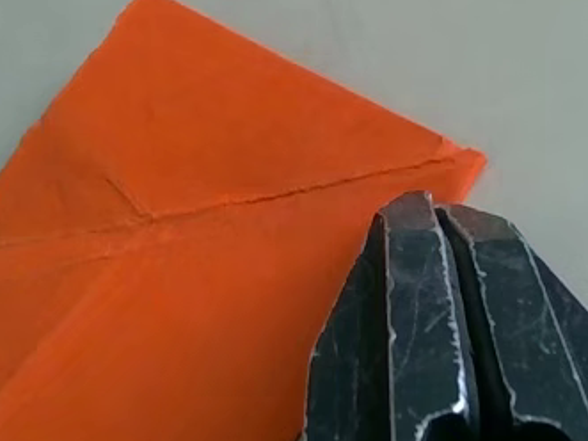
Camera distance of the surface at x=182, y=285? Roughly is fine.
11 centimetres

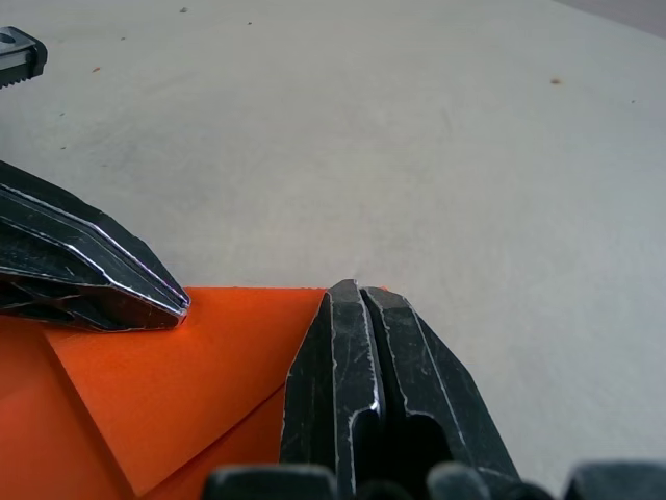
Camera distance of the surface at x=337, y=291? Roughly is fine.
9 centimetres

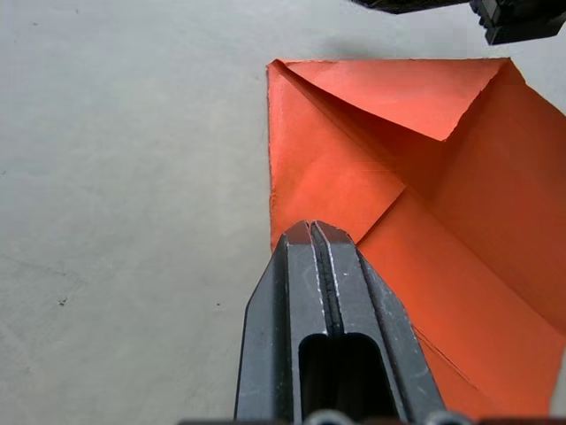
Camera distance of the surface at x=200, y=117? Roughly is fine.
12 centimetres

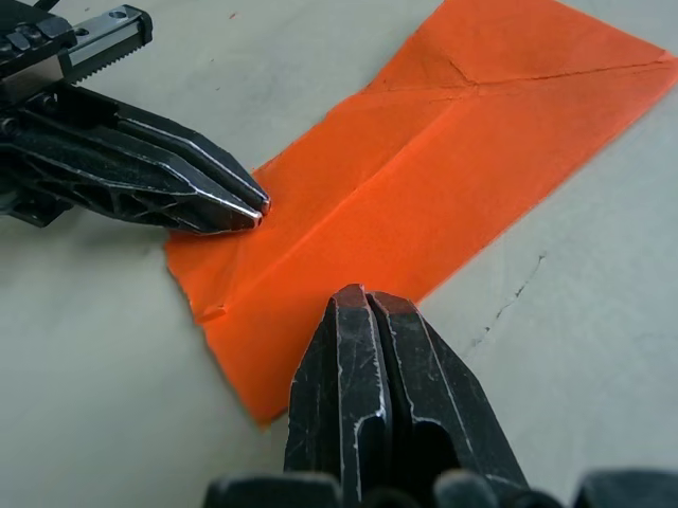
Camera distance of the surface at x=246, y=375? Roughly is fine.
11 centimetres

